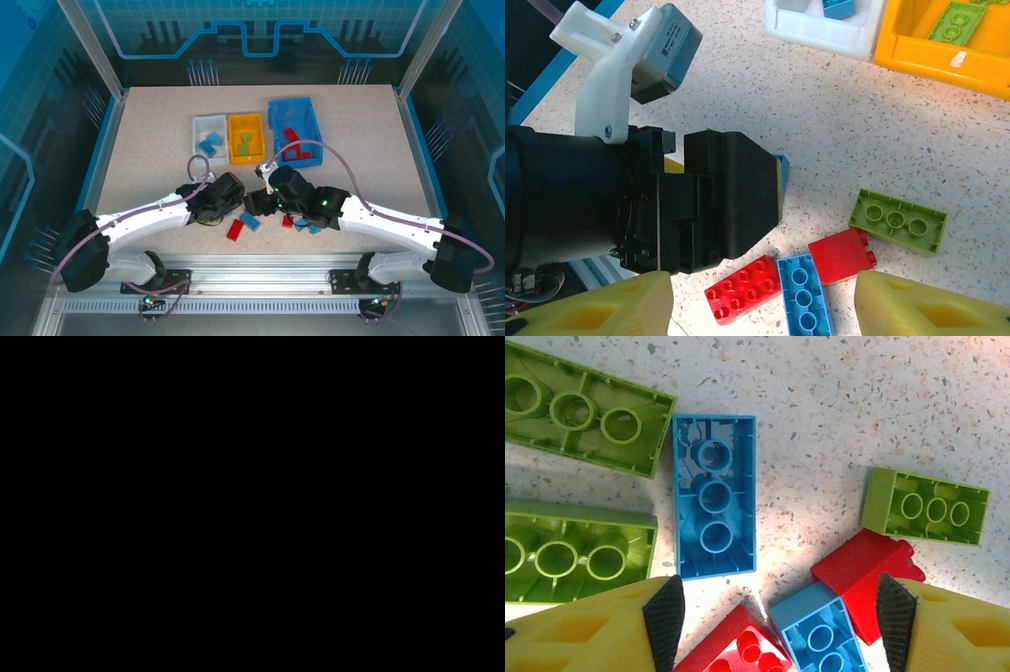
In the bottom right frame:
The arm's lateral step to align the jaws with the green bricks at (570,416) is 8 cm to the left.
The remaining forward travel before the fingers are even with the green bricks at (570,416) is 5 cm.
